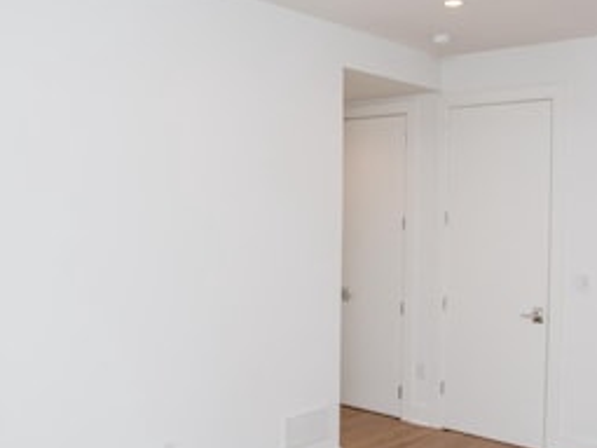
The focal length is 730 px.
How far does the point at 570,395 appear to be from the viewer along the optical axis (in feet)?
15.9

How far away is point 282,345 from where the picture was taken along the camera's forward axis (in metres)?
4.06

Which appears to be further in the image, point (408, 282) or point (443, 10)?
point (408, 282)

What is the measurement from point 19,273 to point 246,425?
1.58 m

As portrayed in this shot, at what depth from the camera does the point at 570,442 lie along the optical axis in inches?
190

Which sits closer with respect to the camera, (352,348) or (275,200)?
(275,200)

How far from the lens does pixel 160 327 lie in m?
3.39

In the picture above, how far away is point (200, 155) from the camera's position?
3.57 metres

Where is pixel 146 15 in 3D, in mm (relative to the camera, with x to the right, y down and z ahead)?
(-703, -950, 3296)

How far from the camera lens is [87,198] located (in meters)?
3.07

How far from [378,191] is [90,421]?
3.17m

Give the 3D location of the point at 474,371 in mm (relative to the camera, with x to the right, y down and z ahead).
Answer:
(1201, 1027, 5218)

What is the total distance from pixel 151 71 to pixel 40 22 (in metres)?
0.57

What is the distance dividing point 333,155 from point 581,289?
1.83 m

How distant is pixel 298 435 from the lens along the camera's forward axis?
164 inches

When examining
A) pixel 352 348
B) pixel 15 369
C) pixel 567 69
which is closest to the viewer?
pixel 15 369

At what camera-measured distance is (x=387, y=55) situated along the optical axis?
477 cm

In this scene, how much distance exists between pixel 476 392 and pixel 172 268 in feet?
8.91

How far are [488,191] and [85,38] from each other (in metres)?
3.09

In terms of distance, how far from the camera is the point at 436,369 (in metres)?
5.38

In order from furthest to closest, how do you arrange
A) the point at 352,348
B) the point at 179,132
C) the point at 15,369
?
the point at 352,348 → the point at 179,132 → the point at 15,369

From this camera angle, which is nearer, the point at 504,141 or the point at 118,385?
the point at 118,385

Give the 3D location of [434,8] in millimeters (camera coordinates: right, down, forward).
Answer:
(712, -1152, 3996)
